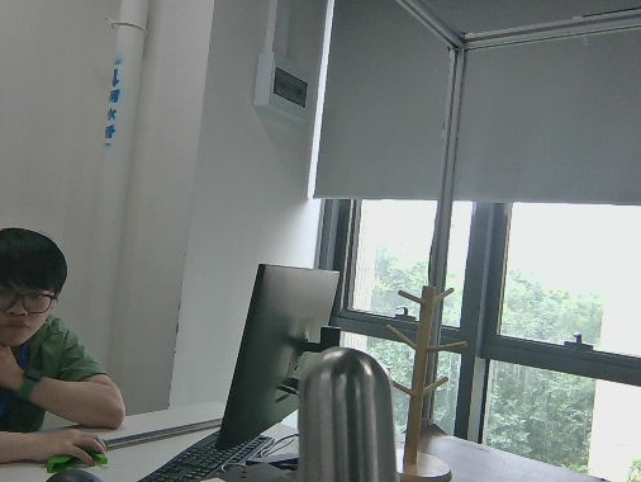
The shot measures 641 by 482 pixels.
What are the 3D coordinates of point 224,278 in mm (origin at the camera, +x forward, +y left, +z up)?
(2610, 426, -167)

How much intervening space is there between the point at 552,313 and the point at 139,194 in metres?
1.914

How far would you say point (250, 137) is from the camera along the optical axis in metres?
2.694

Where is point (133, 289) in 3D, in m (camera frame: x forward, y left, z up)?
(2.543, 0.812, -0.212)

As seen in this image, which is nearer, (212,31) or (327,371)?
(327,371)

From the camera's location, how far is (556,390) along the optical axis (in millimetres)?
2645

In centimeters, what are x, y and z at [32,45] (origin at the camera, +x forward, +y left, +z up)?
(240.2, 118.0, 80.2)

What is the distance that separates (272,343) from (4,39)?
77.06 inches

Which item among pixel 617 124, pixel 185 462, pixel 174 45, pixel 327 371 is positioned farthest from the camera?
pixel 174 45

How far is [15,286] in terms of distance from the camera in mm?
1321

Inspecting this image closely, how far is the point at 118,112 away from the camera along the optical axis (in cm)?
256.0

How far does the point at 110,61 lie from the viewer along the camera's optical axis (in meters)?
2.681

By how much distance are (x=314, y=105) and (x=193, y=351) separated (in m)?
1.428

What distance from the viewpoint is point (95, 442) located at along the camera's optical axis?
48.92 inches

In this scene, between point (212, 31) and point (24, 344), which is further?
point (212, 31)

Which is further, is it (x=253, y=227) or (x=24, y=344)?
(x=253, y=227)

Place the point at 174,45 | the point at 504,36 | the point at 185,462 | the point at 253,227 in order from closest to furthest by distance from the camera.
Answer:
the point at 185,462
the point at 504,36
the point at 174,45
the point at 253,227

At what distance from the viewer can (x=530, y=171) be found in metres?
2.559

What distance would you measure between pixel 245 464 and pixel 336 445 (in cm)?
117.2

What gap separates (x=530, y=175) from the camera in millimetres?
2558

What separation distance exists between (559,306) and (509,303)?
220mm

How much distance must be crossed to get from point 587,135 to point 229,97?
1.505 m

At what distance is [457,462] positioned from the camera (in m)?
1.185
